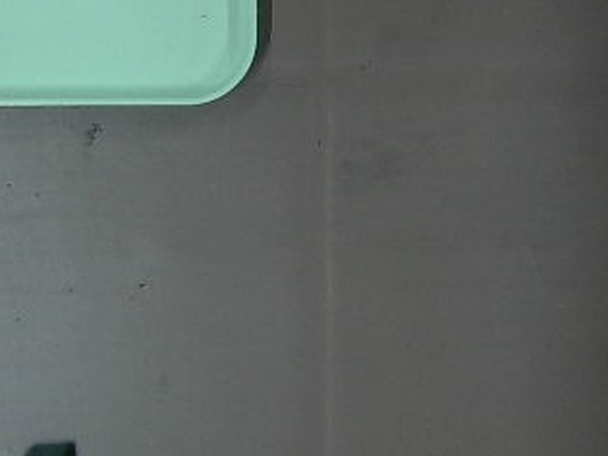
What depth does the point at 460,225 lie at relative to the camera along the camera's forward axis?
0.47 metres

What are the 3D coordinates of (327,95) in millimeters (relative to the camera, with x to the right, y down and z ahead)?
(12, -67, 451)

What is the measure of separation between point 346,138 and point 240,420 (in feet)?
0.51

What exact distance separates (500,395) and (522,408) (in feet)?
0.04

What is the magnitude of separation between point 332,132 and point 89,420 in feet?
0.64

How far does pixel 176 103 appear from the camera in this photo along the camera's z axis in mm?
443

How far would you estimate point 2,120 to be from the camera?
446 millimetres

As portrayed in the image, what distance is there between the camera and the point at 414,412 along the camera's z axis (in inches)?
18.88

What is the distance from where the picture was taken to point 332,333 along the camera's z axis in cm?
47.1

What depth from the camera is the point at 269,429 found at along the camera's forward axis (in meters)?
0.48

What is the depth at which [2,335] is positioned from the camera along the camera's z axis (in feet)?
1.52

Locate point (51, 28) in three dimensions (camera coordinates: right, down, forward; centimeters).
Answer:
(-12.6, -9.9, 43.8)

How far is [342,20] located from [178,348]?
0.615 feet

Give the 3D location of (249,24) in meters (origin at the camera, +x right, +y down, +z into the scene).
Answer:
(-0.027, -0.102, 0.442)

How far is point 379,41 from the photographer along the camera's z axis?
1.468 feet

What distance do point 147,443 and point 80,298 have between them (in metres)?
0.08

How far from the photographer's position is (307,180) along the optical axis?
0.46m

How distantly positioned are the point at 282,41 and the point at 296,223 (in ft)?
0.30
